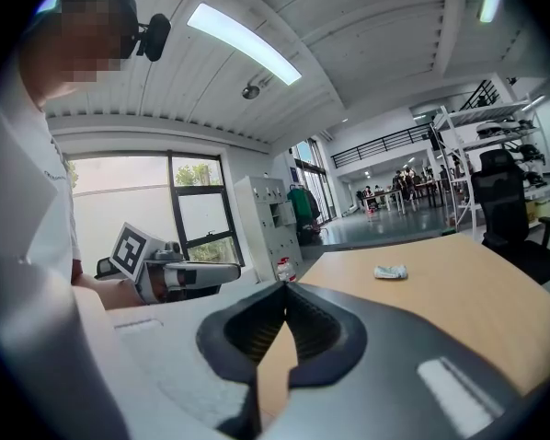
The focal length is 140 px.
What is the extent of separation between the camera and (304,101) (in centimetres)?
177.5

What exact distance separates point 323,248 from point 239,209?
1.87m

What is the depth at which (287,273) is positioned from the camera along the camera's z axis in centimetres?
206.1

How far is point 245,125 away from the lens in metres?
2.14

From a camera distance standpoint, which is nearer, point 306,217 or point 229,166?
point 229,166

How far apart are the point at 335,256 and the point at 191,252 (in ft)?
6.58

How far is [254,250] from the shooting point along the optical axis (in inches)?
88.95

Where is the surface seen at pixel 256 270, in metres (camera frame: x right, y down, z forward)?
(-0.331, 0.867, 2.336)

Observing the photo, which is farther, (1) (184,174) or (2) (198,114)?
(1) (184,174)

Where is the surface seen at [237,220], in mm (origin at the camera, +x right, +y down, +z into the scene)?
(-664, 10, 2444)

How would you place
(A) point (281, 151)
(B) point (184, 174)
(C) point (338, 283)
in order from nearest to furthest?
(C) point (338, 283), (B) point (184, 174), (A) point (281, 151)

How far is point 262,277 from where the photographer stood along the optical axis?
90.07 inches

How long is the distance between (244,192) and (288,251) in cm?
128.2

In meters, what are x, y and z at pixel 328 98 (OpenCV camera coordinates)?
(0.861, -2.011, 1.732)

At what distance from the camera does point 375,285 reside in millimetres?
485

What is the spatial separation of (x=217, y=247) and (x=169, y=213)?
944 mm

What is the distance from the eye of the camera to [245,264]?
2.55 metres

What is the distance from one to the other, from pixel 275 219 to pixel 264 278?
41.60 inches

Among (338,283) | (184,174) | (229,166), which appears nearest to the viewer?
(338,283)

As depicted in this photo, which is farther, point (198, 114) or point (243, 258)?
point (243, 258)

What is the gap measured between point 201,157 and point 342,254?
100.33 inches

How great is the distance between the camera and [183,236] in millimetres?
1842

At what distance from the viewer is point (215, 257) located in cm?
227.2
